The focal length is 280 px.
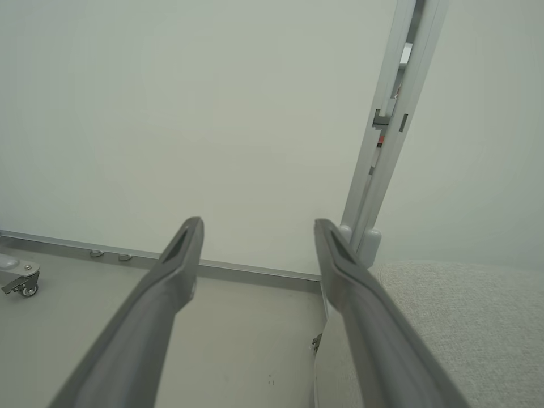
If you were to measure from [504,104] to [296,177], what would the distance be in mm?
404

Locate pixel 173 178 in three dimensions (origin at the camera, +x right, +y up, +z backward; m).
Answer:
(-0.225, 0.059, -0.619)

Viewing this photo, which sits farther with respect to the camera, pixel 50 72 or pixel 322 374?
pixel 50 72

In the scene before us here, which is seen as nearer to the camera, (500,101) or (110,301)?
(500,101)

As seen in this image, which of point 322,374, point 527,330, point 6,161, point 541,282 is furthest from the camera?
point 6,161

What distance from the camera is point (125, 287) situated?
2.251 feet

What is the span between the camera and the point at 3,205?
0.663 m

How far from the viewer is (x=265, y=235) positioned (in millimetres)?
676

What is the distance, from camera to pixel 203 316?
2.121 feet

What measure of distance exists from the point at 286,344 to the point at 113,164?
1.842 feet

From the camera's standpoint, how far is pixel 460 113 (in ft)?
1.769

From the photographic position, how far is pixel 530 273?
0.370m

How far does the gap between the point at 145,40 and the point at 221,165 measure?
27.9 centimetres

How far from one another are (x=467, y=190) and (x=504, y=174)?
71 millimetres

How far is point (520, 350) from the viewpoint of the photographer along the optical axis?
9.86 inches

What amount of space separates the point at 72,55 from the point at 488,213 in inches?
36.29

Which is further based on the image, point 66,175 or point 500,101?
point 66,175

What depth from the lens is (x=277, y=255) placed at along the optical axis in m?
0.700

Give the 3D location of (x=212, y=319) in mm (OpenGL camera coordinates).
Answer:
(-139, -272, -645)

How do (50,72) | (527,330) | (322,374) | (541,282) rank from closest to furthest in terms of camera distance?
(527,330) < (541,282) < (322,374) < (50,72)

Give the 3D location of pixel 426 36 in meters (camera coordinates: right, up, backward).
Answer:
(0.269, 0.290, -0.491)

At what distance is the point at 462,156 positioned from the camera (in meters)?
0.573

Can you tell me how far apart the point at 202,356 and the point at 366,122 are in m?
0.576
